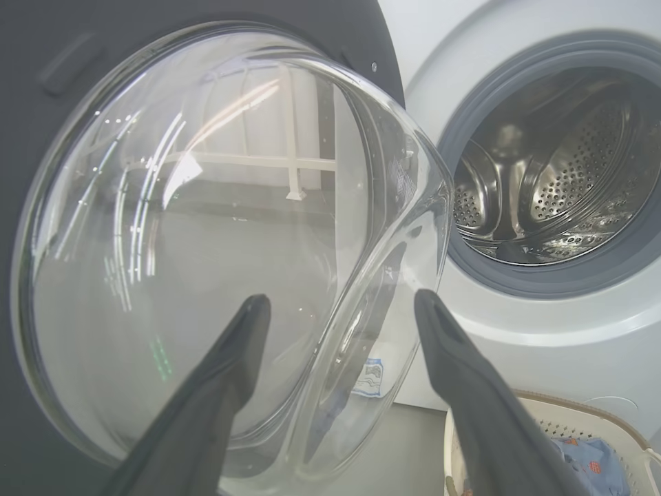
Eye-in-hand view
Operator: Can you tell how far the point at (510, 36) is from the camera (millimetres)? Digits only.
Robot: 361
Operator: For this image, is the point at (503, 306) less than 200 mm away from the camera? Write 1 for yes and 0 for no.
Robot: 0
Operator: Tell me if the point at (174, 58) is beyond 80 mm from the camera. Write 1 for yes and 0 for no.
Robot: 1
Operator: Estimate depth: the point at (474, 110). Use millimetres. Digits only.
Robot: 402
